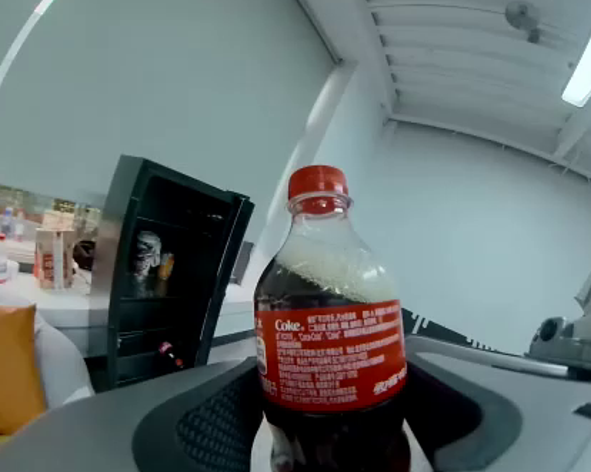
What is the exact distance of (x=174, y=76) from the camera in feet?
2.959

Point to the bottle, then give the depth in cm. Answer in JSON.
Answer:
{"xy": [330, 358], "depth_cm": 6.8}

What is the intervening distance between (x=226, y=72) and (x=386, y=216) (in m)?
1.940

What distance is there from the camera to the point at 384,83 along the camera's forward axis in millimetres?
1909

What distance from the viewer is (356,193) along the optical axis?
2.390 metres

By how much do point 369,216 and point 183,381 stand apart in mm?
2421

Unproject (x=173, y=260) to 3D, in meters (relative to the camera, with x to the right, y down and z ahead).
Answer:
(-0.553, 0.102, 0.925)

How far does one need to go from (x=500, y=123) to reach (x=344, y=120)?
1.741m

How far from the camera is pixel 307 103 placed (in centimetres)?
165.7

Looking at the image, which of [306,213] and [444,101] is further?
[444,101]

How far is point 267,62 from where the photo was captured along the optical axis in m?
1.246

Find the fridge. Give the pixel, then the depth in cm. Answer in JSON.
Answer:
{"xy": [162, 273], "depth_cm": 89.5}

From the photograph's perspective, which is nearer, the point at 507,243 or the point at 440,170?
the point at 507,243

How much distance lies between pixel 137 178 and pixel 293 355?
64.5cm

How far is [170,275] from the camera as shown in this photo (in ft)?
3.084

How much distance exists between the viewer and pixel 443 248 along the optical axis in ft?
6.061

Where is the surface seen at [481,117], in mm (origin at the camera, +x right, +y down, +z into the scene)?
(1951, -1349, 1672)

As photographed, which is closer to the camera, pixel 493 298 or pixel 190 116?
pixel 190 116

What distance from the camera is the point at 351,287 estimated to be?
0.253 feet
